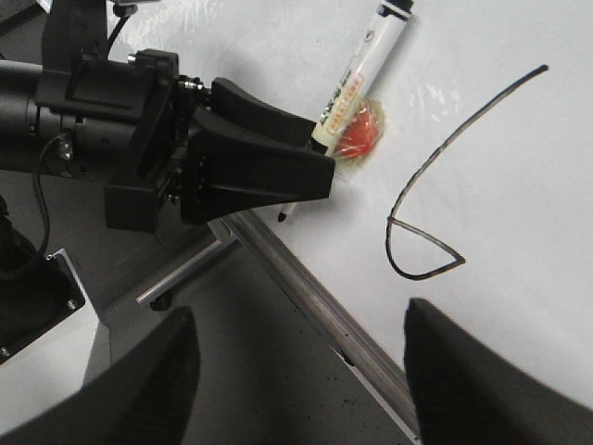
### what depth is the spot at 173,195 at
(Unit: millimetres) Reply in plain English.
Its depth is about 202mm.

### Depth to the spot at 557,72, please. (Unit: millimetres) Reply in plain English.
Somewhere near 191mm.

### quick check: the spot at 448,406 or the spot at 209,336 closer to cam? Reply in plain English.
The spot at 448,406 sits closer.

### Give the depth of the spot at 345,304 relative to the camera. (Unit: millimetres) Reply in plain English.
Maybe 274mm.

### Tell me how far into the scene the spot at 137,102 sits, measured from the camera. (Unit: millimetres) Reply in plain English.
197mm.

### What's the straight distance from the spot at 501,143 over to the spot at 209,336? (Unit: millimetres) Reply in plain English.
Around 1233mm, point to point.

